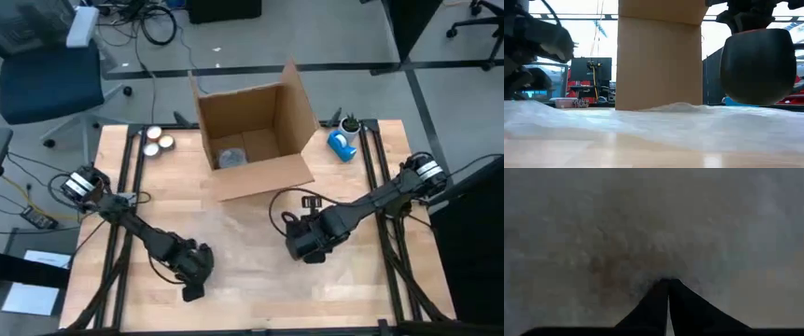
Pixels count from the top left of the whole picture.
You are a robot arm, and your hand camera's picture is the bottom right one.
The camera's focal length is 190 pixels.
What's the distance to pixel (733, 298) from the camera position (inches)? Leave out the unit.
4.7
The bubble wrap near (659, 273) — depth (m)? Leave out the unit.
0.106
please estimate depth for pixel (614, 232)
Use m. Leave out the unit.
0.097
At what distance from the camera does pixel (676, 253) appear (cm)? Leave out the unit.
10.7
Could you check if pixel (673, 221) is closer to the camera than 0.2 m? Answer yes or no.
Yes.
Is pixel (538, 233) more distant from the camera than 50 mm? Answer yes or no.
Yes.
